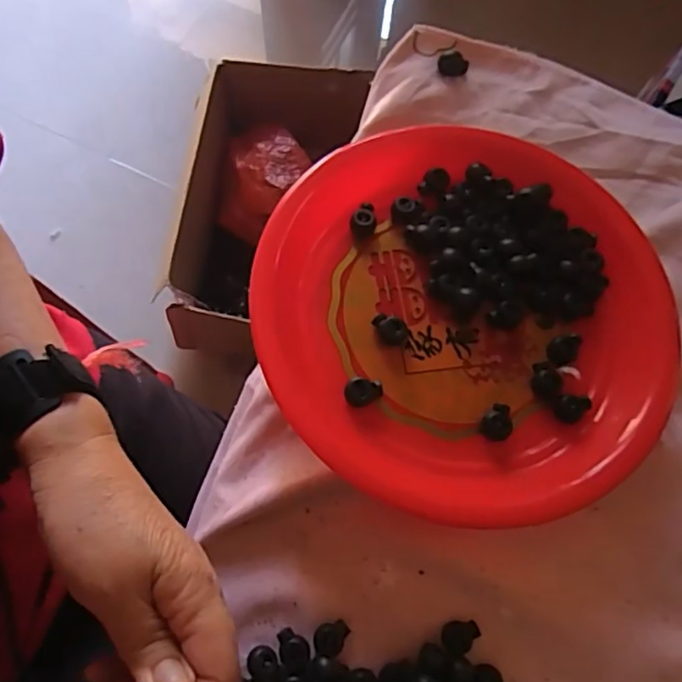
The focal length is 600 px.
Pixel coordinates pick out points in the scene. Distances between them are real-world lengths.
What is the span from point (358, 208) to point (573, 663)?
0.310m

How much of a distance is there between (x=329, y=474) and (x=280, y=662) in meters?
0.112

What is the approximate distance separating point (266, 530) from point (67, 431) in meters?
0.149

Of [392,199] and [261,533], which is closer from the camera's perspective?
[261,533]

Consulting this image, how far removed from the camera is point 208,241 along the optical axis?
0.908 meters

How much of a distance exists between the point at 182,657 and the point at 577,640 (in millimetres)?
241

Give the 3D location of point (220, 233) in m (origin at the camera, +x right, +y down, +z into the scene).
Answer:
(-0.178, -0.158, 0.876)

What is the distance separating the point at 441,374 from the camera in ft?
1.244

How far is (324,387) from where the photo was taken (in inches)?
14.11

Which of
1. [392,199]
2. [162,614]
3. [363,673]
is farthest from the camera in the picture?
[392,199]

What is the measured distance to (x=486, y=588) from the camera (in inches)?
14.49

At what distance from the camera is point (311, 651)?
351 mm

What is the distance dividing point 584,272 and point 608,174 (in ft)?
0.315

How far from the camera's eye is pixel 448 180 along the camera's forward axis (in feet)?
1.378

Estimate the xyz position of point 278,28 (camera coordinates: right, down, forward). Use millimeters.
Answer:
(-120, -590, 1137)

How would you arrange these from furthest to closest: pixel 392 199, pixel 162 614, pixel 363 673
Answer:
pixel 392 199, pixel 363 673, pixel 162 614

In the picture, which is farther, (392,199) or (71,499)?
(392,199)

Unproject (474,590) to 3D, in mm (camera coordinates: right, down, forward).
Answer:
(80, 152, 368)

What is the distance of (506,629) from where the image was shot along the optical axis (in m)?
0.363

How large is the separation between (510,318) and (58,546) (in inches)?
11.29

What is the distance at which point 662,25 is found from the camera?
1.108 m

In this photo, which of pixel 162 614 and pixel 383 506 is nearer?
pixel 162 614

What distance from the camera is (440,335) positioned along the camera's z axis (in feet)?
1.269
